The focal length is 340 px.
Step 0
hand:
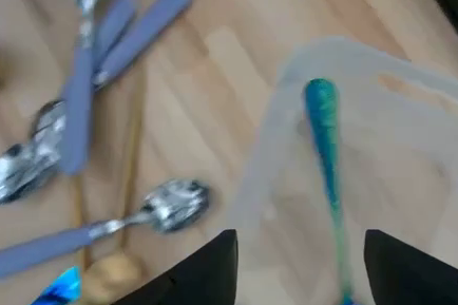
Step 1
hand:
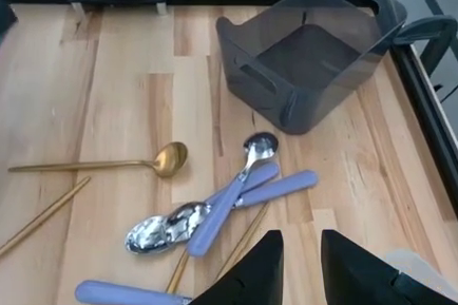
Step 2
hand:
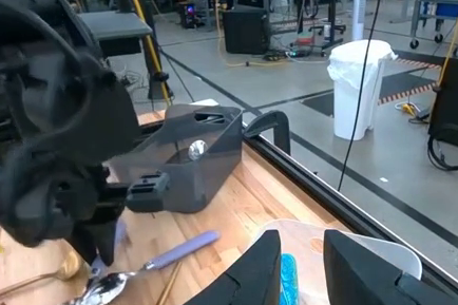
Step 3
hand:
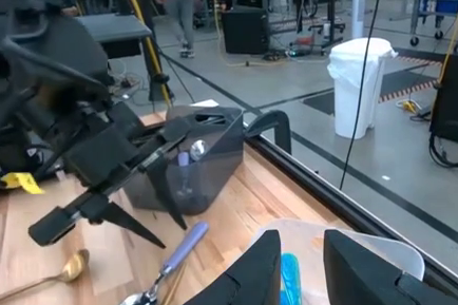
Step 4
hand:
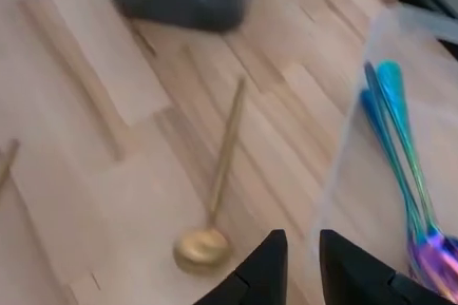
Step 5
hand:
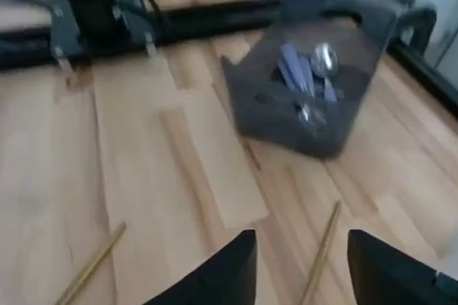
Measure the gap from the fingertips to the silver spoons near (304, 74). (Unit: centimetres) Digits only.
35.0
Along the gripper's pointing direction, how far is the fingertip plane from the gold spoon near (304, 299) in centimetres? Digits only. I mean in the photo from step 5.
11.7
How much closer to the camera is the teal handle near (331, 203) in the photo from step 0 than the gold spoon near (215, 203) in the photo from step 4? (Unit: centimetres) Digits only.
3.6
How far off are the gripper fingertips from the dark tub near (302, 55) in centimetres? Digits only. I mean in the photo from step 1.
39.4
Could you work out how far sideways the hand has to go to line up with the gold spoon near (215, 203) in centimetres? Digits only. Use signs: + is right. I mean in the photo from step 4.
-5.8
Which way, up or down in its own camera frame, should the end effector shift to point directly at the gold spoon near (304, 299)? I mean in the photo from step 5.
down
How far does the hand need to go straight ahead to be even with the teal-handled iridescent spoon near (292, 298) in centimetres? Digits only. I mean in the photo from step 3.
14.8
